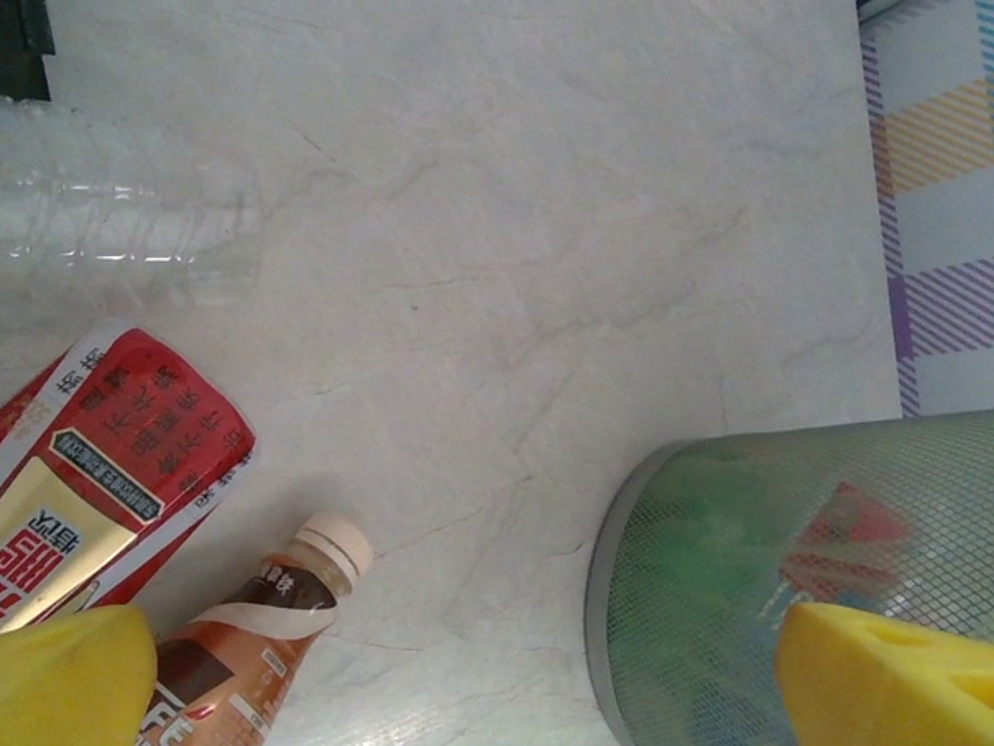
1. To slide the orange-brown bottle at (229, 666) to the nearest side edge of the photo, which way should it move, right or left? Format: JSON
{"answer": "left"}
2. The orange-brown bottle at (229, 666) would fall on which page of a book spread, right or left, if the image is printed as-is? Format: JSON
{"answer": "left"}
